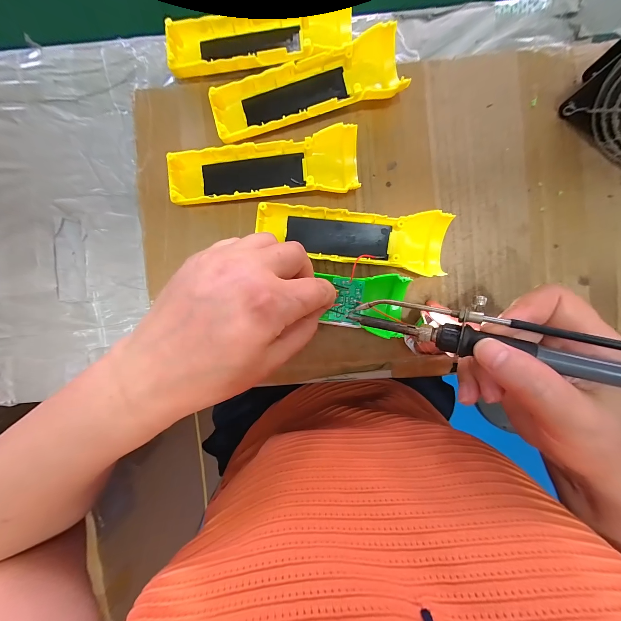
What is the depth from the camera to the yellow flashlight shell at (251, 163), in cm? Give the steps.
Opposite edges: (168, 172), (356, 157)
True size across the line of sight: about 16.5 cm
Size in pixels = sqrt((356 - 168)^2 + (172 - 157)^2) = 189 px
Focal length: about 260 px
Depth = focal length * true size / size in pixels = 260 * 16.5 / 189 = 22.7 cm
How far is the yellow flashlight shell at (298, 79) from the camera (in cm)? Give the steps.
Opposite edges: (212, 111), (395, 57)
True size across the line of sight: about 16.7 cm
Size in pixels = sqrt((395 - 212)^2 + (111 - 57)^2) = 191 px
Depth = focal length * true size / size in pixels = 260 * 16.7 / 191 = 22.7 cm
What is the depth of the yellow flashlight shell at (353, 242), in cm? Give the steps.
Opposite edges: (254, 230), (444, 238)
True size across the line of sight: about 16.5 cm
Size in pixels = sqrt((444 - 254)^2 + (238 - 230)^2) = 190 px
Depth = focal length * true size / size in pixels = 260 * 16.5 / 190 = 22.6 cm
